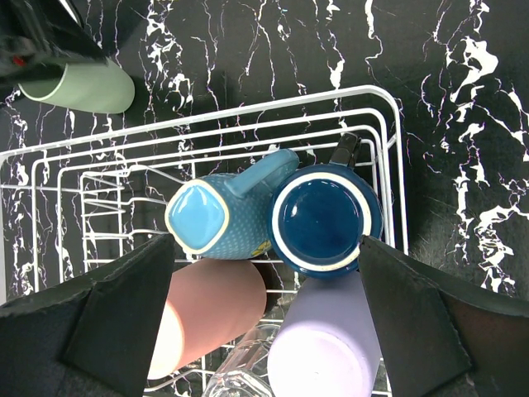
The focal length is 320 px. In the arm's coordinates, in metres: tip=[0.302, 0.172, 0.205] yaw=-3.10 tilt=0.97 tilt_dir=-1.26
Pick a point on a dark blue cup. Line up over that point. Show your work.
Dark blue cup: pixel (324, 206)
Spot straight below the gripper: (310, 234)
Gap right in the picture ≈ 0.010 m
Gap up in the picture ≈ 0.020 m
Picture right, in the arm's axes = (cos(yaw), sin(yaw)) = (cos(-3.10), sin(-3.10)) = (-0.999, -0.042)
Picture up, in the arm's axes = (-sin(yaw), cos(yaw)) = (0.042, -0.999)
Move = gap right * picture right + gap up * picture up = 0.010 * (-0.999, -0.042) + 0.020 * (0.042, -0.999) = (-0.009, -0.020) m
Target = tip + move = (0.302, 0.172) + (-0.009, -0.020) = (0.293, 0.152) m
Length of the move = sqrt((-0.009)^2 + (-0.020)^2) = 0.022 m
Lined up to begin with (within 0.02 m)? 0.022 >= 0.02, so no
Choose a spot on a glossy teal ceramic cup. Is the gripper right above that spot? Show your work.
Glossy teal ceramic cup: pixel (216, 214)
Spot straight below the gripper: (310, 234)
Gap right in the picture ≈ -0.063 m
Gap up in the picture ≈ 0.015 m
Picture right, in the arm's axes = (cos(yaw), sin(yaw)) = (cos(-3.10), sin(-3.10)) = (-0.999, -0.042)
Picture up, in the arm's axes = (-sin(yaw), cos(yaw)) = (0.042, -0.999)
Move = gap right * picture right + gap up * picture up = -0.063 * (-0.999, -0.042) + 0.015 * (0.042, -0.999) = (0.064, -0.012) m
Target = tip + move = (0.302, 0.172) + (0.064, -0.012) = (0.366, 0.160) m
Length of the move = sqrt(0.064^2 + (-0.012)^2) = 0.065 m
Lined up (within 0.02 m)? 0.065 >= 0.02, so no
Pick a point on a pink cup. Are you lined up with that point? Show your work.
Pink cup: pixel (216, 302)
Spot straight below the gripper: (310, 234)
Gap right in the picture ≈ -0.075 m
Gap up in the picture ≈ -0.053 m
Picture right, in the arm's axes = (cos(yaw), sin(yaw)) = (cos(-3.10), sin(-3.10)) = (-0.999, -0.042)
Picture up, in the arm's axes = (-sin(yaw), cos(yaw)) = (0.042, -0.999)
Move = gap right * picture right + gap up * picture up = -0.075 * (-0.999, -0.042) + (-0.053) * (0.042, -0.999) = (0.073, 0.056) m
Target = tip + move = (0.302, 0.172) + (0.073, 0.056) = (0.375, 0.228) m
Length of the move = sqrt(0.073^2 + 0.056^2) = 0.092 m
Lined up (within 0.02 m)? 0.092 >= 0.02, so no
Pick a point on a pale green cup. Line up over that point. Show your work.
Pale green cup: pixel (88, 87)
Spot straight below the gripper: (310, 234)
Gap right in the picture ≈ -0.245 m
Gap up in the picture ≈ 0.154 m
Picture right, in the arm's axes = (cos(yaw), sin(yaw)) = (cos(-3.10), sin(-3.10)) = (-0.999, -0.042)
Picture up, in the arm's axes = (-sin(yaw), cos(yaw)) = (0.042, -0.999)
Move = gap right * picture right + gap up * picture up = -0.245 * (-0.999, -0.042) + 0.154 * (0.042, -0.999) = (0.251, -0.144) m
Target = tip + move = (0.302, 0.172) + (0.251, -0.144) = (0.553, 0.028) m
Length of the move = sqrt(0.251^2 + (-0.144)^2) = 0.289 m
Lined up to begin with (within 0.02 m)? 0.289 >= 0.02, so no
